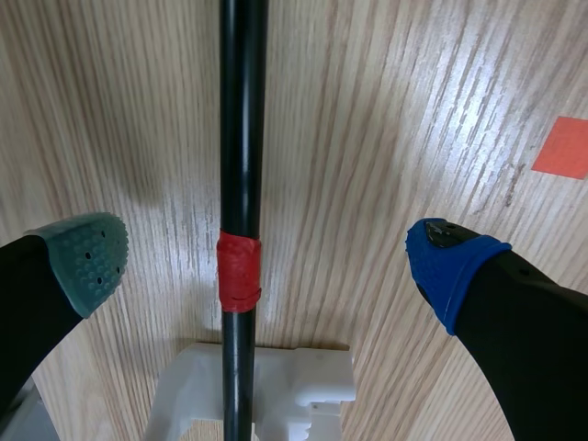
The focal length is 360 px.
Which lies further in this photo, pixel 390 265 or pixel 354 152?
pixel 390 265

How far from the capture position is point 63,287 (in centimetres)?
9.4

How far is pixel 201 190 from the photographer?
122 mm

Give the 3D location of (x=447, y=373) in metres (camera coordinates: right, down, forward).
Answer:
(0.072, 0.075, 0.173)

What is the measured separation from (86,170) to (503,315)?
12.8 centimetres

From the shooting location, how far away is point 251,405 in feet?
0.46

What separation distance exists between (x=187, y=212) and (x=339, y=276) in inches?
2.44

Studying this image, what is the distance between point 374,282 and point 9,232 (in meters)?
0.14

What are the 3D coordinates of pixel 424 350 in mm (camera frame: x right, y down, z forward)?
(57, 61, 164)

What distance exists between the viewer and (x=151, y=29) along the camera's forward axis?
0.316 feet

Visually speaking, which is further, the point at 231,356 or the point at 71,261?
the point at 231,356

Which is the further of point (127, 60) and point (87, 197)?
point (87, 197)

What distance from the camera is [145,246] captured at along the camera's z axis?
0.444ft

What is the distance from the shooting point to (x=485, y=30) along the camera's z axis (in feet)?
0.31

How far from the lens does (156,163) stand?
0.385 ft

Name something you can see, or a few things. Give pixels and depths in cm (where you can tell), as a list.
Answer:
- white stand (262, 391): 15.1 cm
- red band (240, 271)

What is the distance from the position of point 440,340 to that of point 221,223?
116 millimetres

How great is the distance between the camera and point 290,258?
137mm
